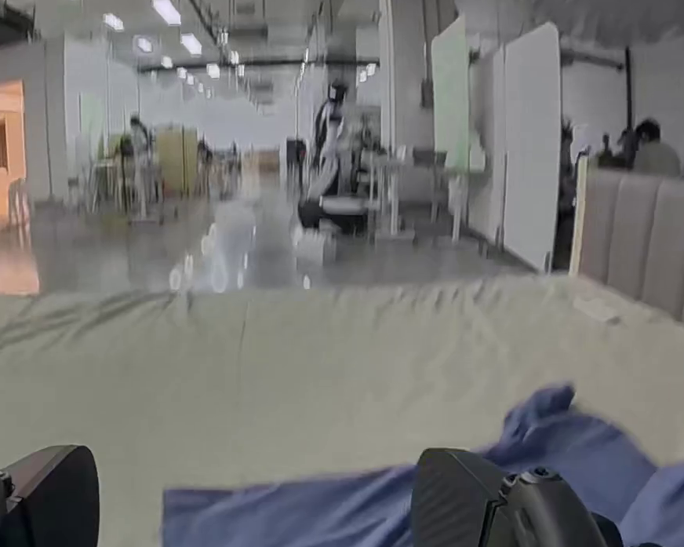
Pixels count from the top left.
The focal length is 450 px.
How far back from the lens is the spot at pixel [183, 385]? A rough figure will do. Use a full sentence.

From where the picture was taken, the spot at pixel [183, 385] is about 71 cm away.

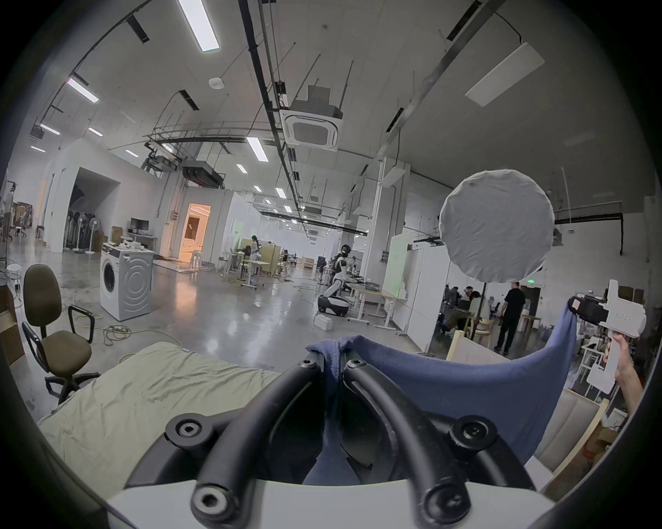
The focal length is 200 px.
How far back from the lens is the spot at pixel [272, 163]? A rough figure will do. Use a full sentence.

From where the picture was taken, the spot at pixel [272, 163] is about 638 cm away.

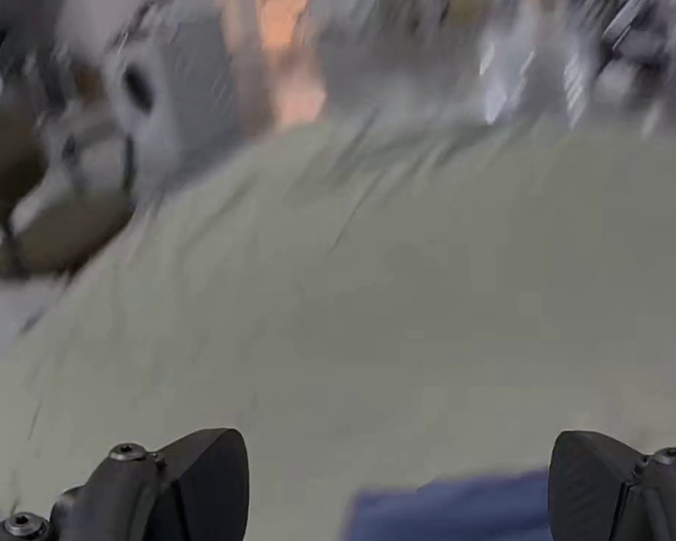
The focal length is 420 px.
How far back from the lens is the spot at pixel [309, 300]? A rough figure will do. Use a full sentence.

From where the picture was taken, the spot at pixel [309, 300] is about 54 cm away.

